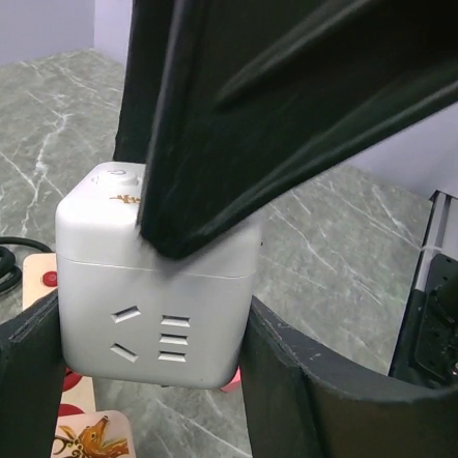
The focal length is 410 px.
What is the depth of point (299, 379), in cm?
7.6
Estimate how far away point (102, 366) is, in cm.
12.2
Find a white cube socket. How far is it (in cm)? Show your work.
Position in the image: (147, 318)
Opposite edges: (57, 263), (252, 286)
Size in pixels = √((252 − 57)² + (286 − 263)²) = 196 px
Actual size ≈ 5.3 cm
Distance from the camera = focal length × actual size / size in pixels = 410 × 5.3 / 196 = 11.1 cm
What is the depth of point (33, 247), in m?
0.375
